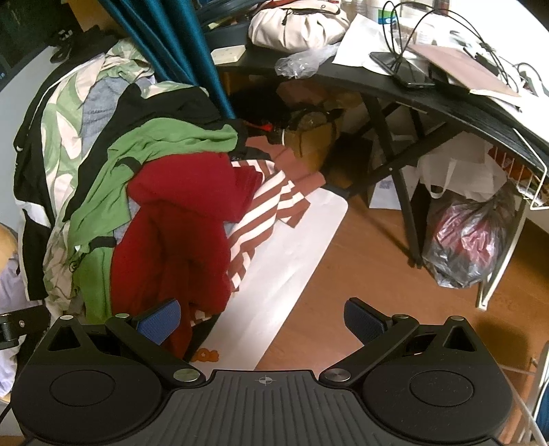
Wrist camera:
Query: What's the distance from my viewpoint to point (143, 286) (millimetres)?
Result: Depth: 338 millimetres.
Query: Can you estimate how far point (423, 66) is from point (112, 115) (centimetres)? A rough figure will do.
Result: 61 centimetres
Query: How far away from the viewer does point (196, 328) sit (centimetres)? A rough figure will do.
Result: Roughly 40 centimetres.
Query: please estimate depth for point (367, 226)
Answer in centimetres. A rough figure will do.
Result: I'd say 91 centimetres.
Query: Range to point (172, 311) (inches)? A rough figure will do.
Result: Estimated at 4 inches.
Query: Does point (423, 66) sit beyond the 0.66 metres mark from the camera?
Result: nope
